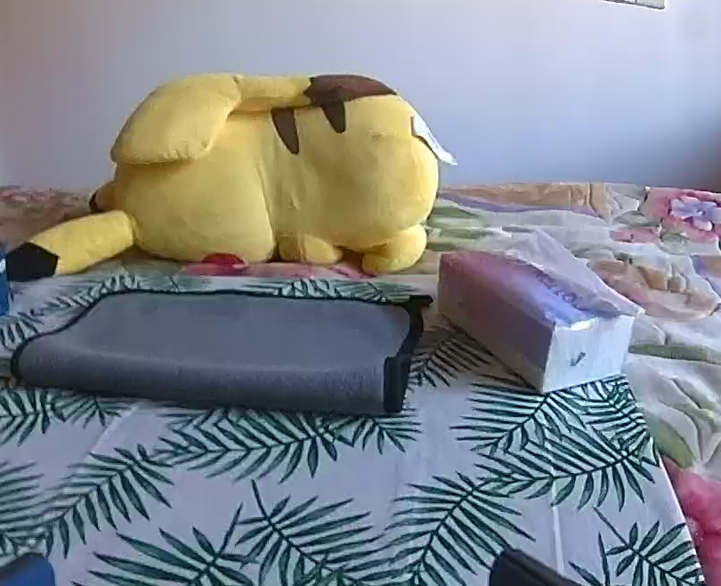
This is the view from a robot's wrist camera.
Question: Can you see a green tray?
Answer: No

Question: What's the camera's distance to the cloth near (236,530)?
Answer: 12.5 inches

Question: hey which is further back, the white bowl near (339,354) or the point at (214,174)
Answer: I don't see the white bowl anywhere in the frame.

